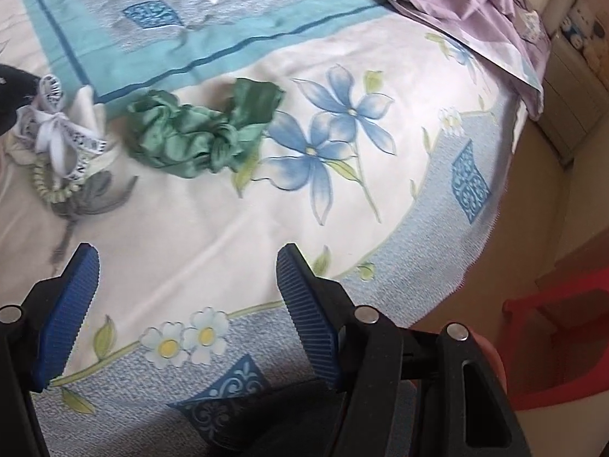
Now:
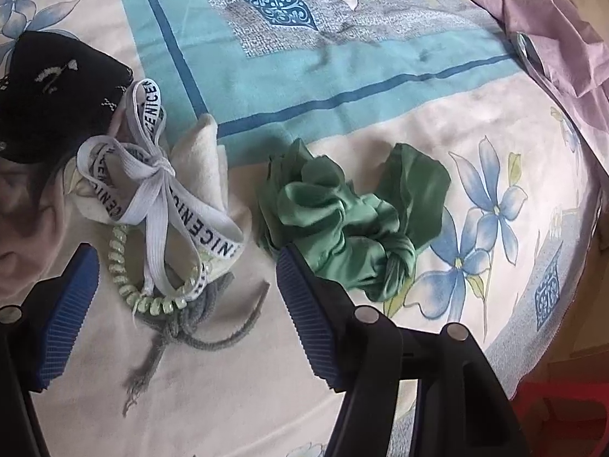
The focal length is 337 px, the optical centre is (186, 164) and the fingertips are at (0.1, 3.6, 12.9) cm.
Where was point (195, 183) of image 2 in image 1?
[78, 120]
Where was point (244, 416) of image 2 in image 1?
[134, 271]
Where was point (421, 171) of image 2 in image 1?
[254, 90]
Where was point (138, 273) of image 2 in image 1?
[50, 180]
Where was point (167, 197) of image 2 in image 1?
[60, 127]
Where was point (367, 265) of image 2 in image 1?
[196, 145]
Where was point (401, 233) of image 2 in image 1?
[225, 122]
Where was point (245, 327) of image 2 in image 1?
[123, 203]
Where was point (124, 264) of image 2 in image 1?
[43, 180]
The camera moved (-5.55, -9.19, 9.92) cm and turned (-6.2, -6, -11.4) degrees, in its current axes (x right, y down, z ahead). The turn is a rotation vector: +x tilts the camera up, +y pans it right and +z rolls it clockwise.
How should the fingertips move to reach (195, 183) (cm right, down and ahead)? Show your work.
Match in image 1: (78, 120)
Lens distortion: small
Without the rotation = (78, 120) rotated by (6.2, 6, 11.4) degrees = (128, 67)
Parallax in y = 67 - 183 = -116 px
Pixels from centre = 67 - 164 = -97 px
Depth = (focal length × move down - pixels from centre × move ahead) / parallax = (337 × (-9.19) - (-97) × 9.92) / (-116) = (-3097.03 - (-962.24)) / (-116) = -2134.79 / (-116) = 18.4 cm
Right of the camera = (x - centre x) × depth / focal length = (195 - 186) × 18.4 / 337 = 0.5 cm
Down from the camera = (y - centre y) × depth / focal length = (183 - 164) × 18.4 / 337 = 1.0 cm
From the fingertips = (right, down, depth) - fingertips = (0.5, 1.0, 18.4) - (0.1, 3.6, 12.9) = (0.4, -2.6, 5.5) cm
If I closed now, would that point be between the fingertips? no
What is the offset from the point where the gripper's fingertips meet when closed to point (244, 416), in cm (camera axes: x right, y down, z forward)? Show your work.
Match in image 1: (134, 271)
Lens distortion: too large to triangulate
Depth ≈ 14.5 cm
Right of the camera ≈ 3.2 cm
Down from the camera ≈ 13.8 cm
From the fingertips = (right, down, depth) - fingertips = (3.2, 13.8, 14.5) - (0.1, 3.6, 12.9) = (3.1, 10.2, 1.6) cm
If I closed now, would that point be between the fingertips? no
